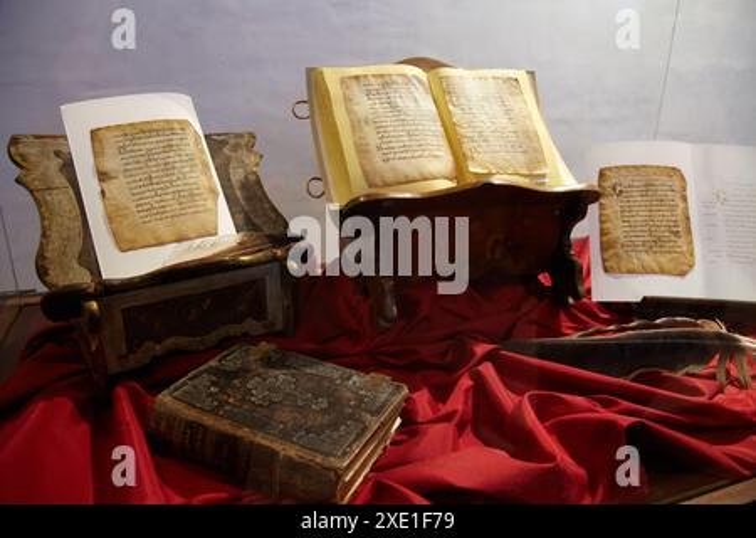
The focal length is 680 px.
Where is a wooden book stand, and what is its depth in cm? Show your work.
Pixel: (160, 291)
Endpoints: (39, 244), (288, 291)
Apparent size = sqrt((288 - 39)**2 + (291 - 244)**2) = 253 px
Actual size ~ 36.9 cm
Depth = focal length * actual size / apparent size = 680 * 36.9 / 253 = 99.2 cm
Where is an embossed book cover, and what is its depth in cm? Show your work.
Pixel: (281, 422)
Endpoints: (153, 409), (392, 432)
Apparent size = sqrt((392 - 153)**2 + (432 - 409)**2) = 240 px
Actual size ~ 29.4 cm
Depth = focal length * actual size / apparent size = 680 * 29.4 / 240 = 83.3 cm
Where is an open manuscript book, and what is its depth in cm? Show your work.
Pixel: (429, 131)
Endpoints: (315, 121), (553, 145)
Apparent size = sqrt((553 - 315)**2 + (145 - 121)**2) = 239 px
Actual size ~ 39.0 cm
Depth = focal length * actual size / apparent size = 680 * 39.0 / 239 = 111.0 cm
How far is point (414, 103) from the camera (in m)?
1.107
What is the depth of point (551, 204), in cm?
109.8
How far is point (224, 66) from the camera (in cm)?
122.3
